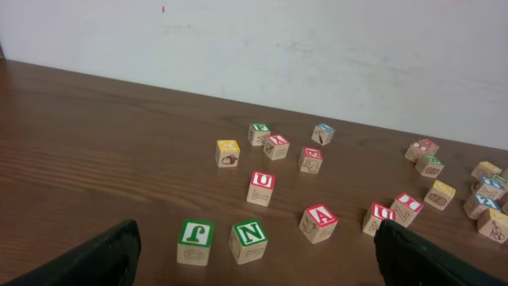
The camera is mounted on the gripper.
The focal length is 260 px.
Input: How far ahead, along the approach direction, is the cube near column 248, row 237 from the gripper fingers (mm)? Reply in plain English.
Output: The along-axis distance from the fingertips to the cube near column 248, row 237 works out to 117 mm.
